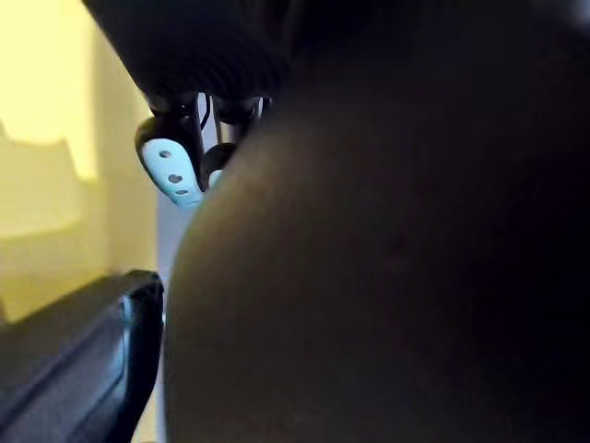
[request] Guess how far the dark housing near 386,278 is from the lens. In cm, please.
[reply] Approx. 6.2 centimetres.
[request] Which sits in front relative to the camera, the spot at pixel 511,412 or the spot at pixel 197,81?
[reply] The spot at pixel 511,412.
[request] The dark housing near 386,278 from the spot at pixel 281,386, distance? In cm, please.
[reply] Approx. 3.7 centimetres.
